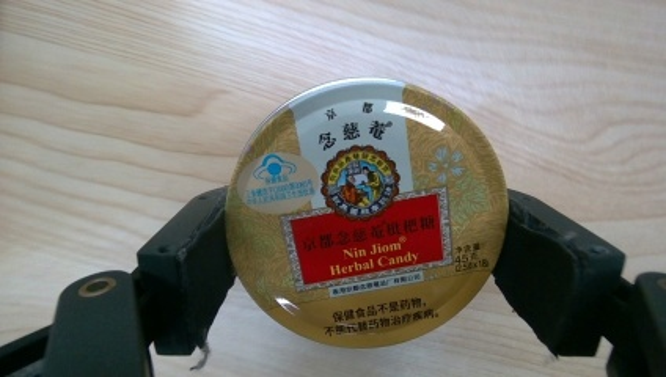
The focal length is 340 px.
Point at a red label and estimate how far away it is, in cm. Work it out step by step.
Position in the image: (347, 247)
Edges: (297, 253), (441, 226)
Apparent size = √((441 - 297)² + (253 - 226)²) = 147 px
Actual size ≈ 3.5 cm
Distance from the camera = focal length · actual size / apparent size = 340 · 3.5 / 147 = 8.1 cm
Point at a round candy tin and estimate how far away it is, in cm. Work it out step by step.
Position in the image: (368, 206)
Edges: (366, 79), (366, 346)
Apparent size = 346 - 79 = 267 px
Actual size ≈ 6.6 cm
Distance from the camera = focal length · actual size / apparent size = 340 · 6.6 / 267 = 8.4 cm
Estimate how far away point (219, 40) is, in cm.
12.8
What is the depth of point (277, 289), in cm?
8.4
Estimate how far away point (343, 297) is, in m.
0.084
